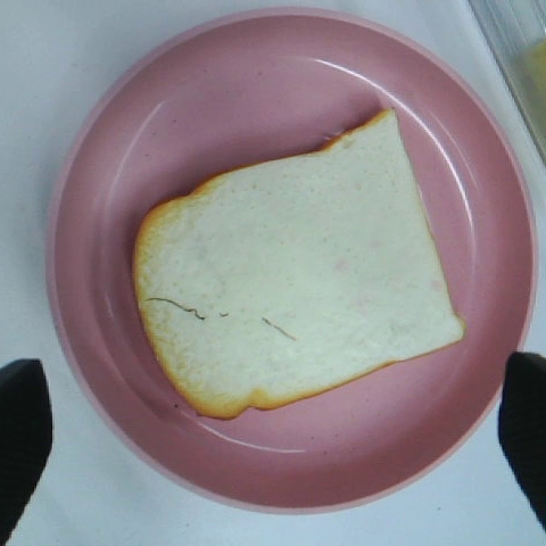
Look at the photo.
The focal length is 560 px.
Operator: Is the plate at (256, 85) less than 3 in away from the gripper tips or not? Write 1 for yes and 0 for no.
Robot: 0
